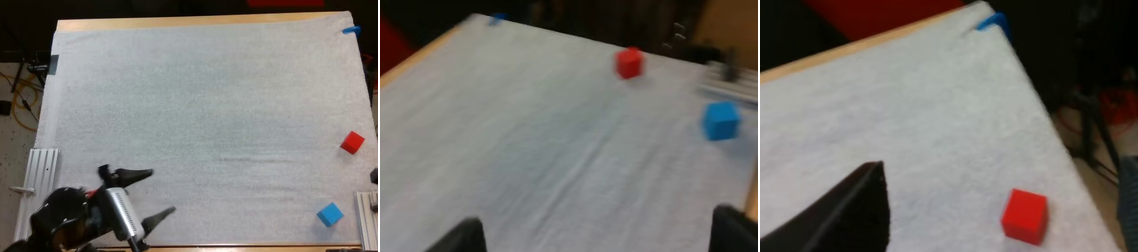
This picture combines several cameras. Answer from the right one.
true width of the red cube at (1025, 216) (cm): 4.7
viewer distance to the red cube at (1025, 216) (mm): 415
